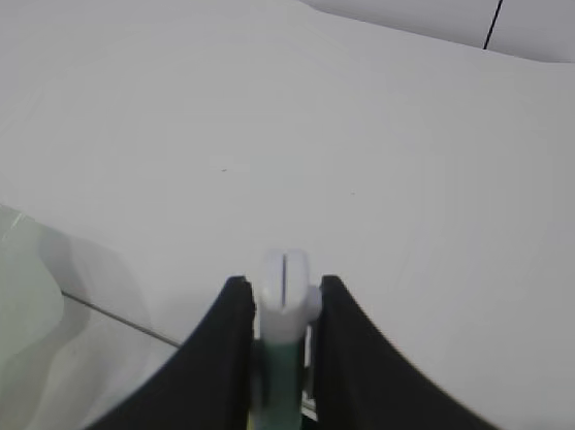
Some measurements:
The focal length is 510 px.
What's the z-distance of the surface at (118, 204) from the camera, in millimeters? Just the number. 414
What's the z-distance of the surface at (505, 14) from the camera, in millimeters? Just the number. 685
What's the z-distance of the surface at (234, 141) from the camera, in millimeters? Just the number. 492
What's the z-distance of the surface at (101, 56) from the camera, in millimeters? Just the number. 605
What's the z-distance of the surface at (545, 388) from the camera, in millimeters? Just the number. 318
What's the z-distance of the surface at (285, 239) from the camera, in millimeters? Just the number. 397
